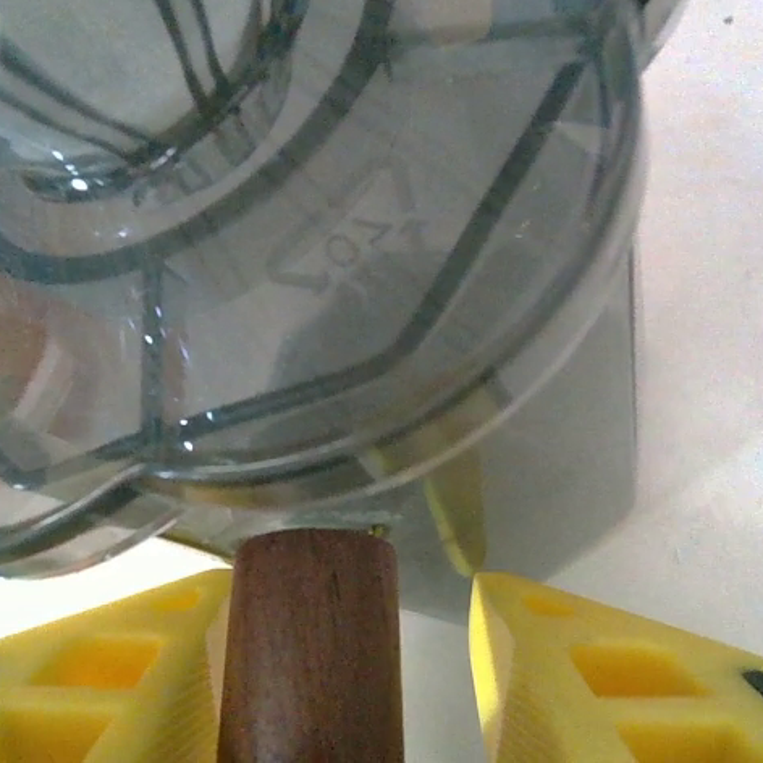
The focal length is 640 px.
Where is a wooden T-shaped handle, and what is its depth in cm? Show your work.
Pixel: (312, 658)
Edge pixels: (227, 646), (398, 646)
Apparent span = 398 - 227 = 171 px
True span ≈ 2.1 cm
Distance from the camera = focal length × true span / apparent span = 640 × 2.1 / 171 = 7.9 cm
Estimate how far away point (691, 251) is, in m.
0.136
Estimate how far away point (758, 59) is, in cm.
14.9
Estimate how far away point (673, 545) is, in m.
0.116
